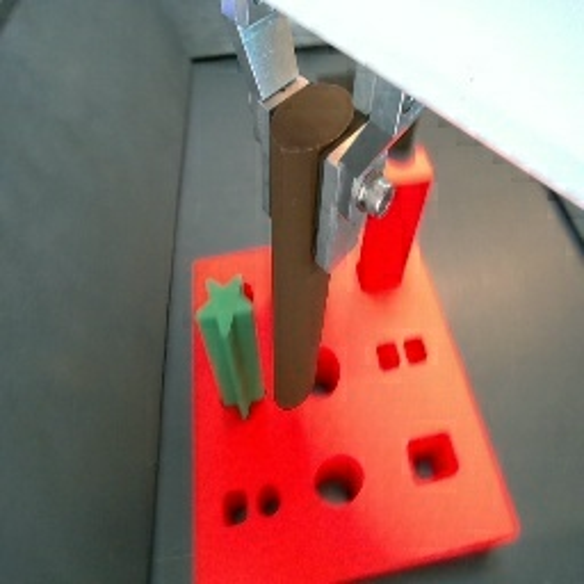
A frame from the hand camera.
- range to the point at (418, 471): 31 cm
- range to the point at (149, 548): 29 cm
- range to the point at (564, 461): 32 cm
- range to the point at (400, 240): 30 cm
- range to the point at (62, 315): 30 cm
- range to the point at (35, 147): 33 cm
